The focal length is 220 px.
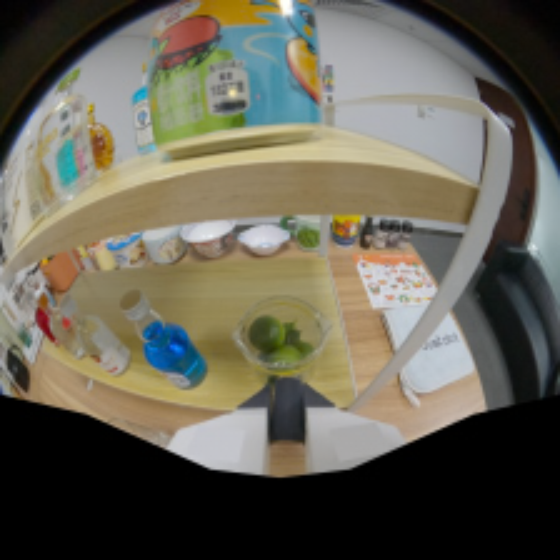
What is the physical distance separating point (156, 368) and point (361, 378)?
30.3 centimetres

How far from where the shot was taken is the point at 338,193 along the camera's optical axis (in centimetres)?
3.8

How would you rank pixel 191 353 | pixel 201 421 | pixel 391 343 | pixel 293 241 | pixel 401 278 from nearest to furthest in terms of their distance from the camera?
pixel 191 353 < pixel 201 421 < pixel 391 343 < pixel 401 278 < pixel 293 241

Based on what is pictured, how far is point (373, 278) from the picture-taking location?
0.48 metres

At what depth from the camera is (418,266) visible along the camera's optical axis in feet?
1.69

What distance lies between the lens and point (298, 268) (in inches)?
10.87

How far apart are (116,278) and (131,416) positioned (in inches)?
9.60

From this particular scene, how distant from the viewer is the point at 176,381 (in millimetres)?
148

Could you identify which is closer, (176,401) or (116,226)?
(116,226)

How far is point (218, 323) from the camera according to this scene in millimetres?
217

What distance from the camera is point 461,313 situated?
122.7cm

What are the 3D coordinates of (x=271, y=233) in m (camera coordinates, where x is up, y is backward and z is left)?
(0.130, -0.582, 0.024)

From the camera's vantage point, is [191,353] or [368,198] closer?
[368,198]

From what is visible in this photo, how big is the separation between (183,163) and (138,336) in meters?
0.23

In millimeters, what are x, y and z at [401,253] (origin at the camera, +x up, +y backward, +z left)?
(79, -553, -345)

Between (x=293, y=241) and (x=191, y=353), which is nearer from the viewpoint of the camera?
(x=191, y=353)

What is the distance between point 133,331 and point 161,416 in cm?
17.6

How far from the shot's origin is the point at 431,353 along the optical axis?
12.11 inches

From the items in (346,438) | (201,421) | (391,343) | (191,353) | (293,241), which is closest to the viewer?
(346,438)

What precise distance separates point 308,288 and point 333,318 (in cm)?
5.0

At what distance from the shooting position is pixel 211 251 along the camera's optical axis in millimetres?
520

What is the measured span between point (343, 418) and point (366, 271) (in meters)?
0.47

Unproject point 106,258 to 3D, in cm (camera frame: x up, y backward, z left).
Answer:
(7.3, -52.8, 55.5)
